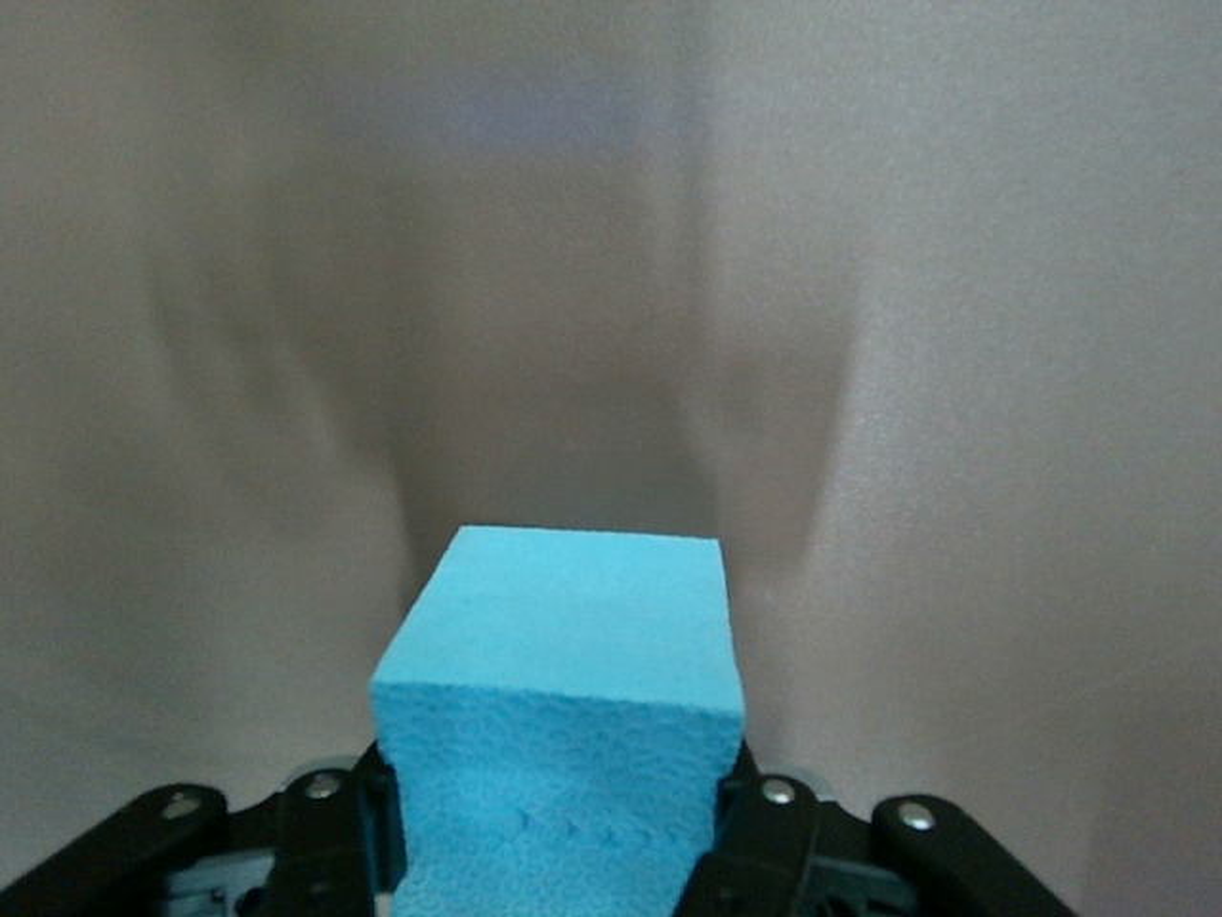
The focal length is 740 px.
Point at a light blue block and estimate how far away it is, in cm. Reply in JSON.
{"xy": [558, 692], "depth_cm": 11.2}
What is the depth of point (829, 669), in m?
0.17
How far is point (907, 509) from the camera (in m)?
0.15
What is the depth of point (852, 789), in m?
0.18
